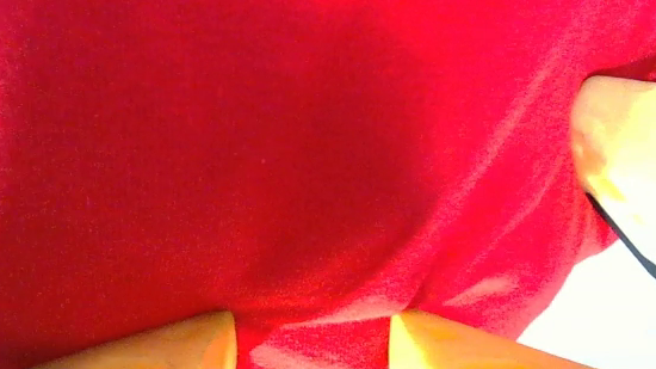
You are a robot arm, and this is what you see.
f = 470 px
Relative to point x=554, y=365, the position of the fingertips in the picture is higher.
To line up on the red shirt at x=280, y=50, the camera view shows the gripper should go up.
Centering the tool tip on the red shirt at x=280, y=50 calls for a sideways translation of 0.5 cm to the left.
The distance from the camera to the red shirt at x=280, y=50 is 7.7 cm.
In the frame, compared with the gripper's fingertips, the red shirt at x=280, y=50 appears higher.
